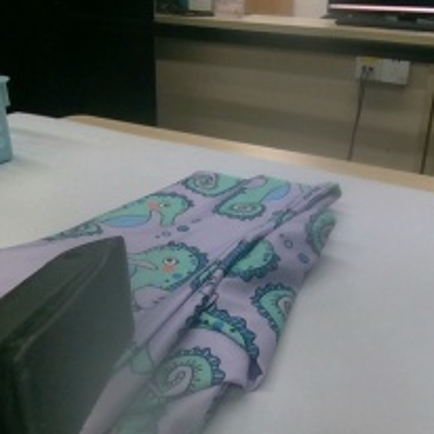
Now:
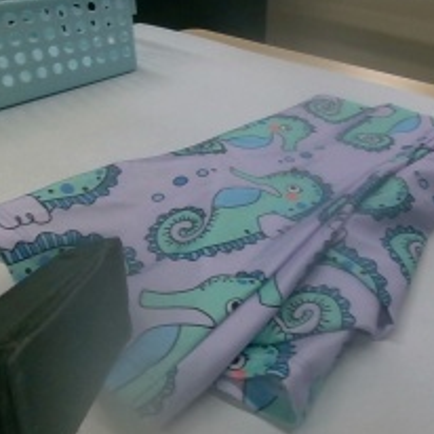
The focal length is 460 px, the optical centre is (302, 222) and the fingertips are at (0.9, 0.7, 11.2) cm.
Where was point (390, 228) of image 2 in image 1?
[260, 287]
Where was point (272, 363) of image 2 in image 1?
[143, 427]
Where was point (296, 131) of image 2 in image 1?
[174, 207]
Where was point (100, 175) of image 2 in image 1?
out of view
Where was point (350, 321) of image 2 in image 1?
[220, 376]
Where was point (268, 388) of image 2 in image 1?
out of view
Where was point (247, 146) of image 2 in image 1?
[125, 225]
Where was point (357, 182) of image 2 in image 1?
[228, 248]
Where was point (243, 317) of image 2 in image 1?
[114, 387]
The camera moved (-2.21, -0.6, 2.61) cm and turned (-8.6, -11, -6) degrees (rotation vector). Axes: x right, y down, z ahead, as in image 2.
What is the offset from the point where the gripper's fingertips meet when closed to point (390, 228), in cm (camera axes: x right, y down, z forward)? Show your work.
Same point in image 1: (260, 287)
Lens distortion: small
Without the rotation = (260, 287) rotated by (8.6, 11, 6) degrees = (346, 217)
Shift in x = 346 − 390 = -44 px
Pixels from centre = 346 − 302 = 44 px
Depth = (focal length × move right − pixels from centre × move ahead) / shift = (460 × (-2.21) − 44 × 2.61) / (-44) = (-1016.6 − 114.84) / (-44) = -1131.44 / (-44) = 25.7 cm
Right of the camera = (x − centre x) × depth / focal length = (390 − 302) × 25.7 / 460 = 4.9 cm
Down from the camera = (y − centre y) × depth / focal length = (228 − 222) × 25.7 / 460 = 0.3 cm
Offset = (right, down, depth) − fingertips = (4.9, 0.3, 25.7) − (0.9, 0.7, 11.2) = (4.0, -0.4, 14.5) cm
Between the fingers? no
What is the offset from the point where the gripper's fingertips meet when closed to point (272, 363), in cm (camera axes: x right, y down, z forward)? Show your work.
Same point in image 1: (143, 427)
Lens distortion: small
Without the rotation = (143, 427) rotated by (8.6, 11, 6) degrees = (227, 330)
Shift in x = 227 − 272 = -45 px
Pixels from centre = 227 − 302 = -75 px
Depth = (focal length × move right − pixels from centre × move ahead) / shift = (460 × (-2.21) − (-75) × 2.61) / (-45) = (-1016.6 − (-195.75)) / (-45) = -820.85 / (-45) = 18.2 cm
Right of the camera = (x − centre x) × depth / focal length = (272 − 302) × 18.2 / 460 = -1.2 cm
Down from the camera = (y − centre y) × depth / focal length = (363 − 222) × 18.2 / 460 = 5.6 cm
Offset = (right, down, depth) − fingertips = (-1.2, 5.6, 18.2) − (0.9, 0.7, 11.2) = (-2.1, 4.9, 7.0) cm
Between the fingers? no
